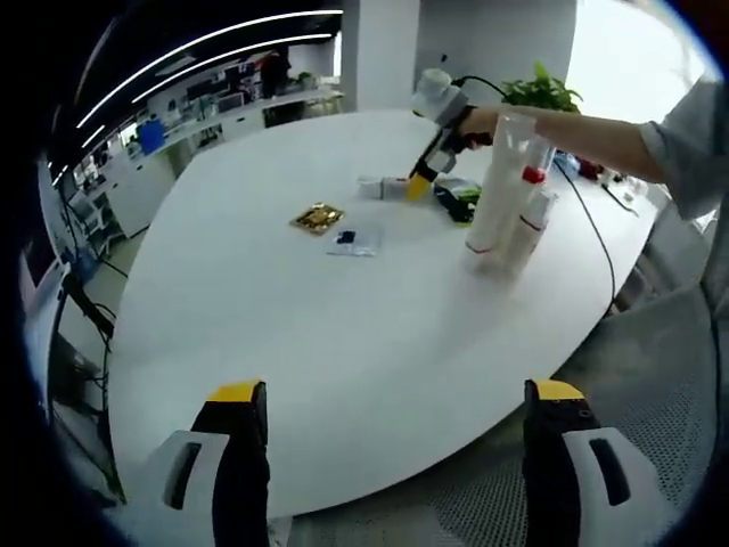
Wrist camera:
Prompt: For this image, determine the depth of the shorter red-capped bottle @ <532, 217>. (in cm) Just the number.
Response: 21.0

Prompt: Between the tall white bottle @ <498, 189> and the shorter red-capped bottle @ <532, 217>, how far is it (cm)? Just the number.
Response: 5.2

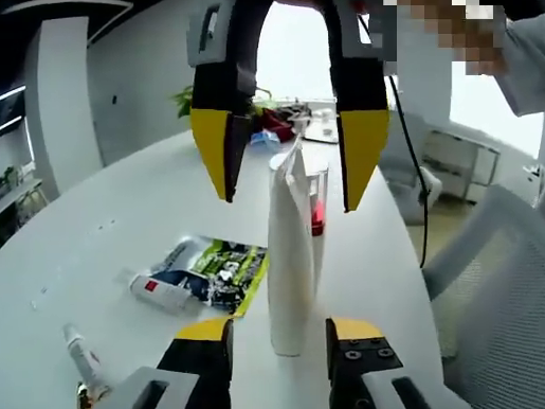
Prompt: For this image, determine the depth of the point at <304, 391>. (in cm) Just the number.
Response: 14.3

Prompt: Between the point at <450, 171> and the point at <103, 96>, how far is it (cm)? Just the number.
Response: 434.4

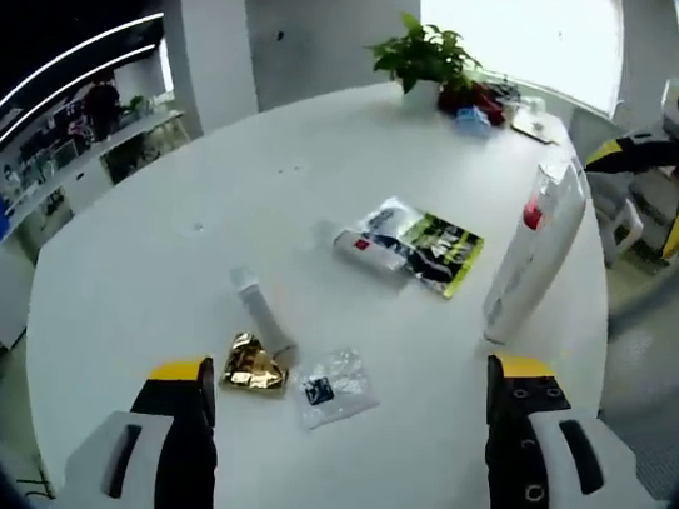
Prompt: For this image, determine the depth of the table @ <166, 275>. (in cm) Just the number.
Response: 31.8

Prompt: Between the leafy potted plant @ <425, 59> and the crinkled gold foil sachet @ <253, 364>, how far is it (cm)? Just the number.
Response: 88.7

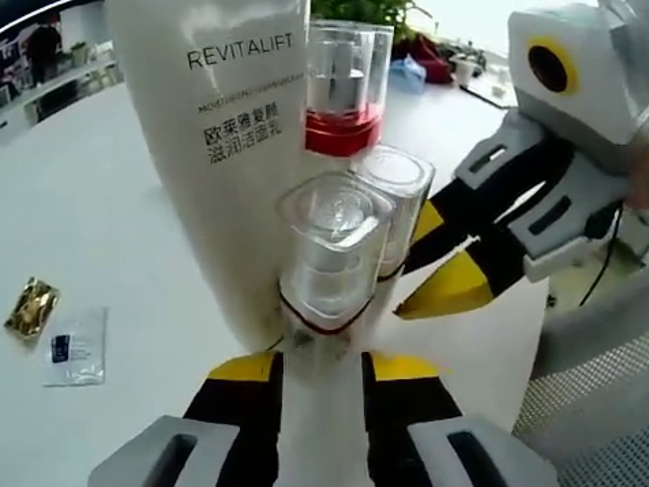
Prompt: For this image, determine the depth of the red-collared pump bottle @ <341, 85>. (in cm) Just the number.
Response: 9.1

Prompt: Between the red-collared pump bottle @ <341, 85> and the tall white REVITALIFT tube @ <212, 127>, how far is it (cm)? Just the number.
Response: 5.6

